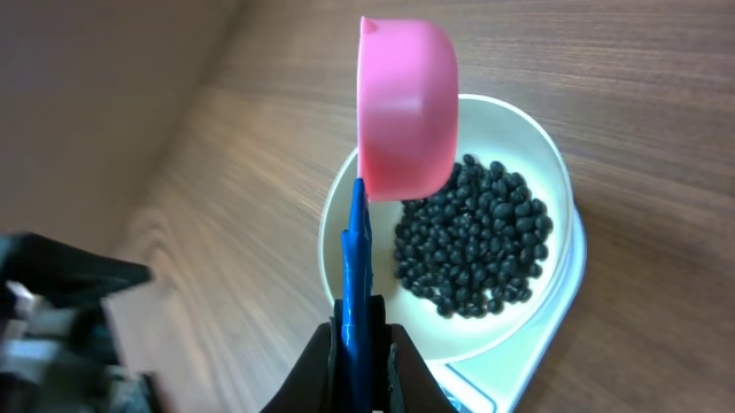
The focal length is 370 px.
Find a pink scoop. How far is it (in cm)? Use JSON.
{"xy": [407, 63], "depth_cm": 12.6}
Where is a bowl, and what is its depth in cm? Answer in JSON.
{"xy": [501, 135], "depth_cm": 24.2}
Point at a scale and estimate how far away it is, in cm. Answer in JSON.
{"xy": [484, 382], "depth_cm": 25.1}
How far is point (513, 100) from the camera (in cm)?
32.8
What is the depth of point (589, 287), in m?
0.250
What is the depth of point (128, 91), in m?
0.759
